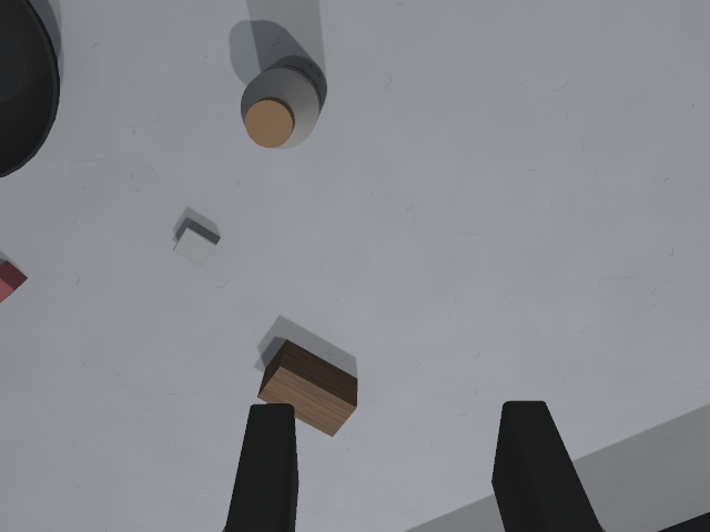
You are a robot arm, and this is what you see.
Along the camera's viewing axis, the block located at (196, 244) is 55 cm out.
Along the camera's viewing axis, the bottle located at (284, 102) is 38 cm out.
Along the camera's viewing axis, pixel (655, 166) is 53 cm out.
